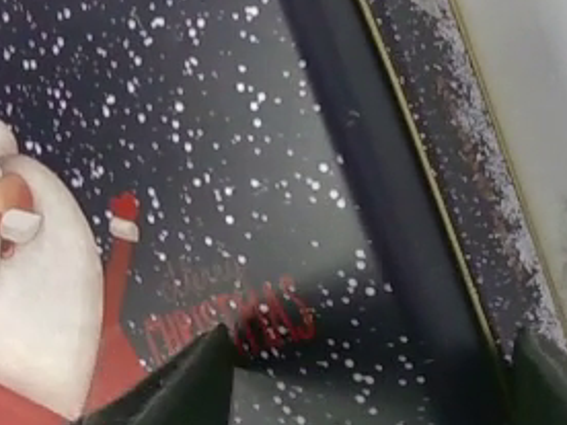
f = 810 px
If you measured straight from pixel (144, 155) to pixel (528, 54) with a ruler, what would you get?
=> 9.0 centimeters
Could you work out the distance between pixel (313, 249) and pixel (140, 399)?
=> It comes to 4.2 centimeters.
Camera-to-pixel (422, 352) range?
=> Maybe 13.1 centimeters.
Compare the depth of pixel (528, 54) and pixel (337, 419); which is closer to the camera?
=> Should be pixel (337, 419).
